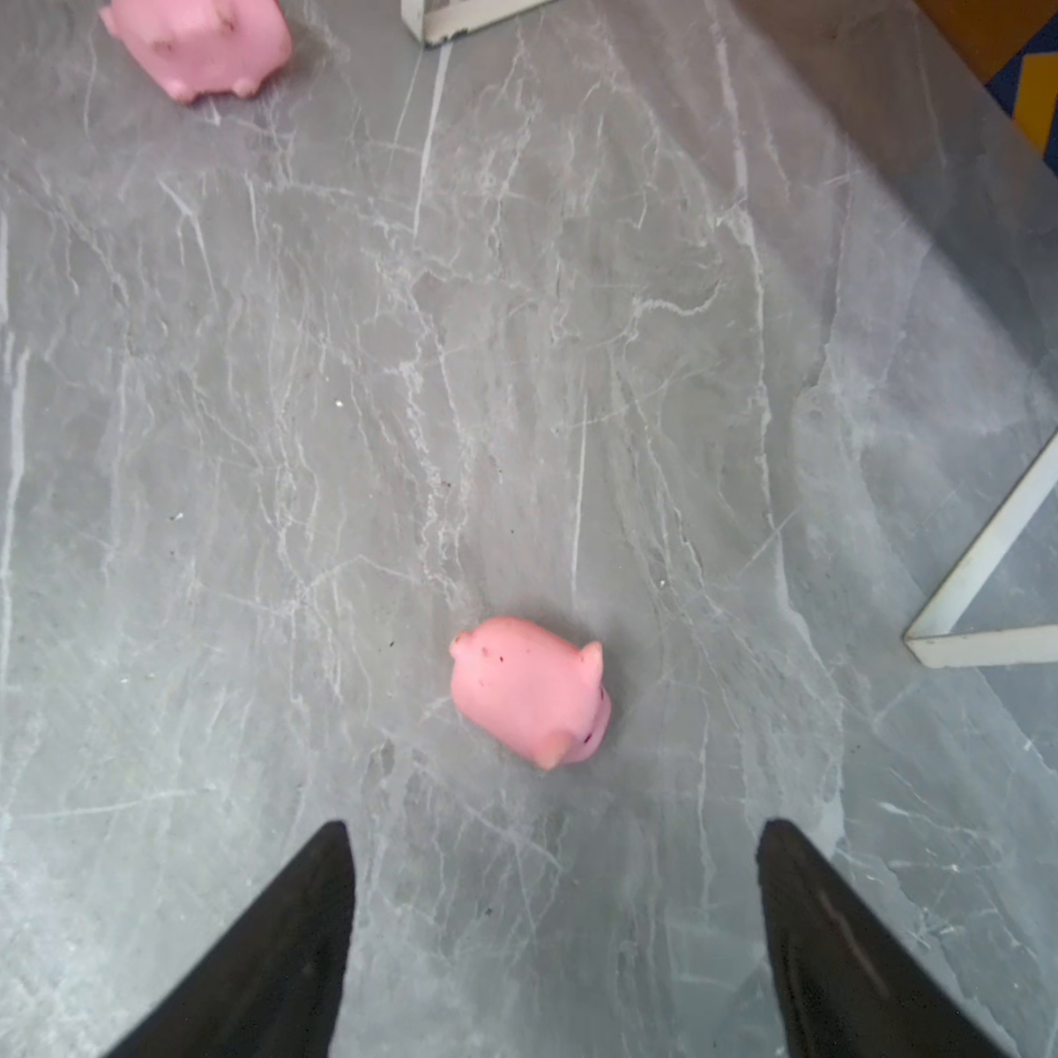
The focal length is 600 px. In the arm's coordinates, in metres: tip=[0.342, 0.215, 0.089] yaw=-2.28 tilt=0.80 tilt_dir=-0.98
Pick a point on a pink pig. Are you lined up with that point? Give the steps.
Pink pig: pixel (526, 690)
Spot straight below the gripper: (474, 787)
Error right in the picture ≈ 0.008 m
Error up in the picture ≈ 0.024 m
Picture right, in the arm's axes = (cos(yaw), sin(yaw)) = (cos(-2.28), sin(-2.28)) = (-0.651, -0.759)
Picture up, in the arm's axes = (-sin(yaw), cos(yaw)) = (0.759, -0.651)
Move = error right × picture right + error up × picture up = 0.008 × (-0.651, -0.759) + 0.024 × (0.759, -0.651) = (0.013, -0.022) m
Goal = tip + move = (0.342, 0.215) + (0.013, -0.022) = (0.355, 0.193) m
Distance to move = √(0.013² + (-0.022)²) = 0.026 m
Lined up (within 0.02 m)? 0.026 ≥ 0.02, so no
